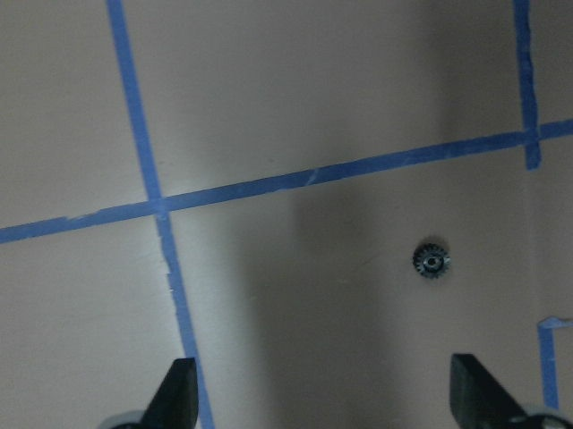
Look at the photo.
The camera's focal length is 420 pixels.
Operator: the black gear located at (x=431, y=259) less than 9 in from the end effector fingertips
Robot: yes
